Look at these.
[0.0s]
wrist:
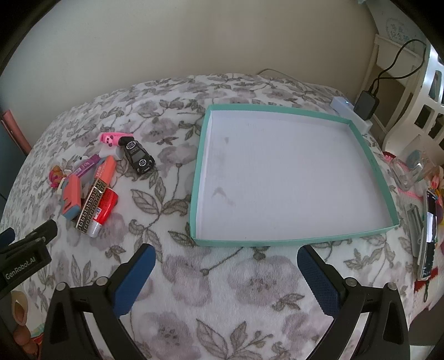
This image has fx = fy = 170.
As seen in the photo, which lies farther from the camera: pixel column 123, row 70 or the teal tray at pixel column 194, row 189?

pixel column 123, row 70

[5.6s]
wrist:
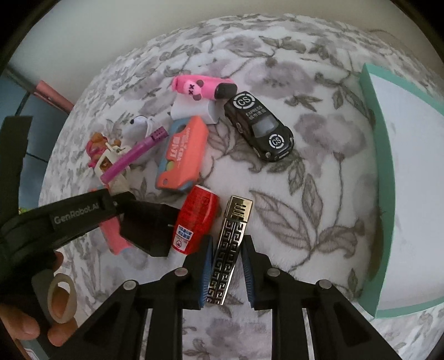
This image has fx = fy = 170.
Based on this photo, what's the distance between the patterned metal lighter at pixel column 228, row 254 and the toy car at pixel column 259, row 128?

0.09 m

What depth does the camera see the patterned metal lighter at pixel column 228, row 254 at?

0.11 m

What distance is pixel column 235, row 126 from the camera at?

0.14 m

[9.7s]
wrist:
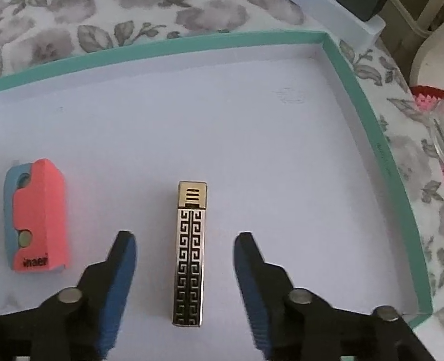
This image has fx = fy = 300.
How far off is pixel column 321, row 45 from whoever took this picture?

0.23 m

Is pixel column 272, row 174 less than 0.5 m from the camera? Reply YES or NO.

YES

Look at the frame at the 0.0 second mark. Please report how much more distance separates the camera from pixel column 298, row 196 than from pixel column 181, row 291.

0.05 m

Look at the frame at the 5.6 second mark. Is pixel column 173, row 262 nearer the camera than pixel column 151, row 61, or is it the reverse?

pixel column 173, row 262

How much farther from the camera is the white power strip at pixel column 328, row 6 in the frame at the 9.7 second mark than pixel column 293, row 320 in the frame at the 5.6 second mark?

0.20 m

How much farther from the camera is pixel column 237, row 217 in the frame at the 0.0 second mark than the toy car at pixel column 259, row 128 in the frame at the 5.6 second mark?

0.08 m

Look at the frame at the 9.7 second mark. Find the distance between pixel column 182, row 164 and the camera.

0.19 m

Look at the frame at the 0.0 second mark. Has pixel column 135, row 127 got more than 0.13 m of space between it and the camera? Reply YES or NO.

YES

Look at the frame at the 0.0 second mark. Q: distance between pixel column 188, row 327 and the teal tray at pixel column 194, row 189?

0.15 m

